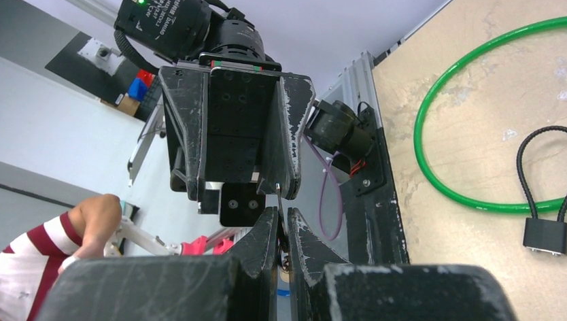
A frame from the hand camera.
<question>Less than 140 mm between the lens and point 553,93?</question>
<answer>No.</answer>
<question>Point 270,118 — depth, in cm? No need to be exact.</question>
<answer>18</answer>
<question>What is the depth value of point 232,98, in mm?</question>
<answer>178</answer>
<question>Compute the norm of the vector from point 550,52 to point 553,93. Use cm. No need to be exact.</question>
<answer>6</answer>
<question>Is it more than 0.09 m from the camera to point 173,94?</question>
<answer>Yes.</answer>
